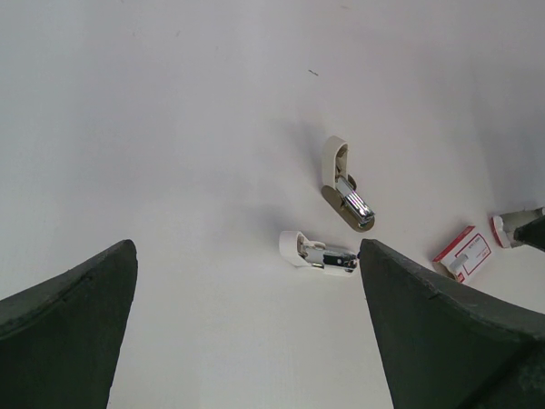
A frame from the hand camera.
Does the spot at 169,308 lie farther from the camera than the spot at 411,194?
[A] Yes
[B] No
[B] No
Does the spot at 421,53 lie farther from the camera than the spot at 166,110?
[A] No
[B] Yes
[B] Yes
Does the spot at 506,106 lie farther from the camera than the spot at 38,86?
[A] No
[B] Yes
[B] Yes
